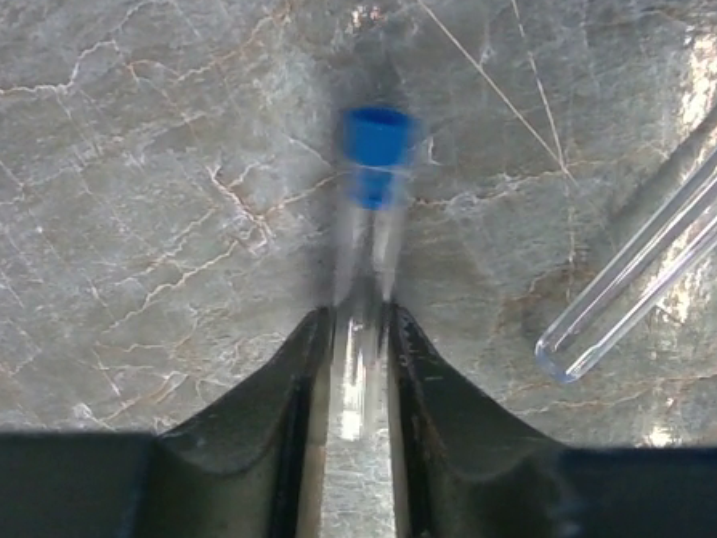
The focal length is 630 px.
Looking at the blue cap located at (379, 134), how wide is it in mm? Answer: 13 mm
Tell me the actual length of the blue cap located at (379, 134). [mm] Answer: 21 mm
